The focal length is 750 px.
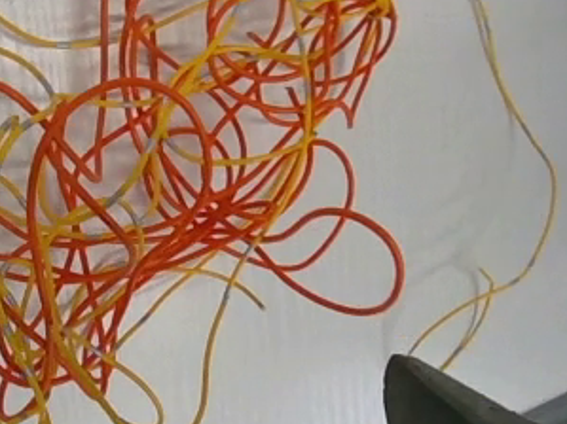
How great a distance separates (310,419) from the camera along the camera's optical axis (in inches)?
11.09

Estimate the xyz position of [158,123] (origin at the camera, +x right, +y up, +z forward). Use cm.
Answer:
(-3.9, 2.6, 22.1)

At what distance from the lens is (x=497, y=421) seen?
0.106m

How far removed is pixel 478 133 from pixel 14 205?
0.187m

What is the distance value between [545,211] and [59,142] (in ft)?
0.742

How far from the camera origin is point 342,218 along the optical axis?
0.273 metres

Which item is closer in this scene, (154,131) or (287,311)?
(154,131)

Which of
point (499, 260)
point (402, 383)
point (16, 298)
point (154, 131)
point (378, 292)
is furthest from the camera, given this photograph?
point (499, 260)

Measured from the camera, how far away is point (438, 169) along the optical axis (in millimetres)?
299

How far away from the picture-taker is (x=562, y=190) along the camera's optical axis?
347 mm

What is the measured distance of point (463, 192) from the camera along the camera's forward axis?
0.309 metres

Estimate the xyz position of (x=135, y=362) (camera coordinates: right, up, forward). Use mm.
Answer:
(-49, -49, 232)

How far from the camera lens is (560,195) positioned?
13.66 inches

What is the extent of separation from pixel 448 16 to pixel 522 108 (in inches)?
2.26

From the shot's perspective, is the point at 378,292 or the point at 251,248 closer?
the point at 251,248

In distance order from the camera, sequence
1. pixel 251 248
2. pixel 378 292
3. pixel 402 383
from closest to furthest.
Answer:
1. pixel 402 383
2. pixel 251 248
3. pixel 378 292

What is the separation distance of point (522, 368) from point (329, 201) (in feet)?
0.494

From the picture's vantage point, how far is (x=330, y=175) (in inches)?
10.51

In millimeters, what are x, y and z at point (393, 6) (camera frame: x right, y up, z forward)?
(36, 70, 270)

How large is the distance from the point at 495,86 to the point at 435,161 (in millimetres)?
41

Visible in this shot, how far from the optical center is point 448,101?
295 mm

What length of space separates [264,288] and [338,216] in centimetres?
3.9

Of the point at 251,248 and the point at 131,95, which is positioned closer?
the point at 131,95
